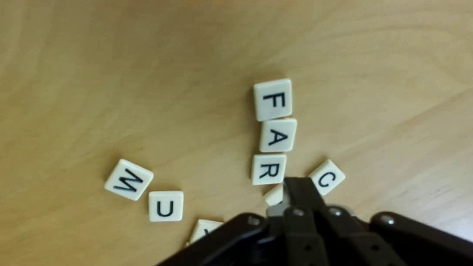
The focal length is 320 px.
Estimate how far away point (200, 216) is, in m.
0.19
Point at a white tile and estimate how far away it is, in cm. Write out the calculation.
Position in the image: (130, 178)
Edge pixels: (112, 172), (146, 188)
Span in pixels = sqrt((146 - 112)^2 + (188 - 172)^2) = 38 px
Physical span ≈ 1.8 cm
Distance from the camera = focal length * physical span / span in pixels = 320 * 1.8 / 38 = 15.2 cm
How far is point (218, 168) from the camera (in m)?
0.18
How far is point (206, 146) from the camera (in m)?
0.17
